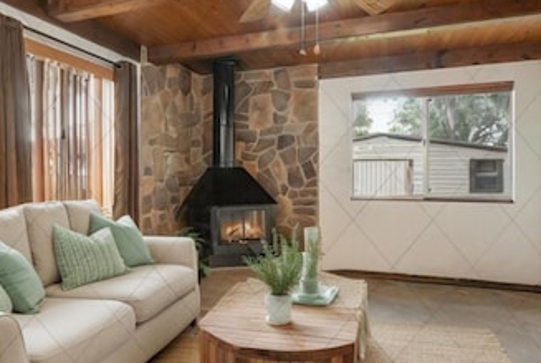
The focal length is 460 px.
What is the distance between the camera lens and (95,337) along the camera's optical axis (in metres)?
1.88

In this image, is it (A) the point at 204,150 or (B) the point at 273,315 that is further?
(A) the point at 204,150

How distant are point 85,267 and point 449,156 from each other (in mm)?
3770

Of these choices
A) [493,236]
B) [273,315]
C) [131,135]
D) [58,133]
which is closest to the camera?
[273,315]

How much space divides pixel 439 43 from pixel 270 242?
253 cm

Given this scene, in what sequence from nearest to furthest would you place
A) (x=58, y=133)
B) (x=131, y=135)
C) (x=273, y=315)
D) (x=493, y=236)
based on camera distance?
1. (x=273, y=315)
2. (x=58, y=133)
3. (x=131, y=135)
4. (x=493, y=236)

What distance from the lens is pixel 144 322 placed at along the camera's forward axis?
7.95 feet

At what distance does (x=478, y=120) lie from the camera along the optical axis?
4922mm

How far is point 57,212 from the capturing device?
276 centimetres

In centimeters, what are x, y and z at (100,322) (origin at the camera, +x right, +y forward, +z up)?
(-77, 196, -63)

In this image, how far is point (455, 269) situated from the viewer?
4.84m

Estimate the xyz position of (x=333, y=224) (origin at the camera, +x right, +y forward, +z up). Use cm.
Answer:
(62, 510, -45)

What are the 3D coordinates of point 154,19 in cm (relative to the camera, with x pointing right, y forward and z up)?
(-94, 354, 130)

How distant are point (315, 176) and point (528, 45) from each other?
2243mm

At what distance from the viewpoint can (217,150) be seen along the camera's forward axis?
4.94 m

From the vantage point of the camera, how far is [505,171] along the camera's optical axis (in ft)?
15.9

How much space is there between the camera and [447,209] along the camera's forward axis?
15.9 ft

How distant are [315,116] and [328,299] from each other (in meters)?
2.89

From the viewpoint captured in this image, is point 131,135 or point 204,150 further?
point 204,150

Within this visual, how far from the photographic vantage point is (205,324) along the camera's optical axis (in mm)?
2132

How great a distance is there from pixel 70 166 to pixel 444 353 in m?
2.90

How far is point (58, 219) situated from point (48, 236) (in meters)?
0.18

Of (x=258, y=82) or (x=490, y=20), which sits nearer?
(x=490, y=20)
